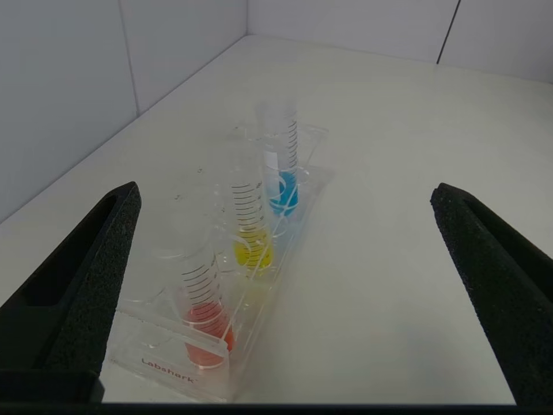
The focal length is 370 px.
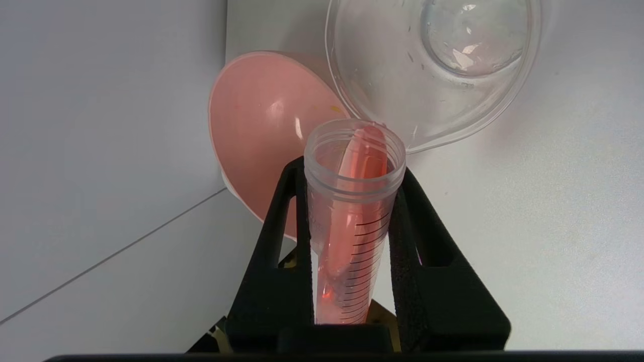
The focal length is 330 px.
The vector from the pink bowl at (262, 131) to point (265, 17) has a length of 0.10 m.
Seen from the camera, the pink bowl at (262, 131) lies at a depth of 0.30 m.
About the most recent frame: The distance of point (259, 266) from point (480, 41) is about 0.20 m.
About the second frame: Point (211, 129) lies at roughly 0.27 m from the camera.
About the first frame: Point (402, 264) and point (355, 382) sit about 0.12 m from each other.
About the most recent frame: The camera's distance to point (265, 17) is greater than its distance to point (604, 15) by 0.12 m.
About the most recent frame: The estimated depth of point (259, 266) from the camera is 0.08 m.
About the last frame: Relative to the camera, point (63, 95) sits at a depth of 0.23 m.
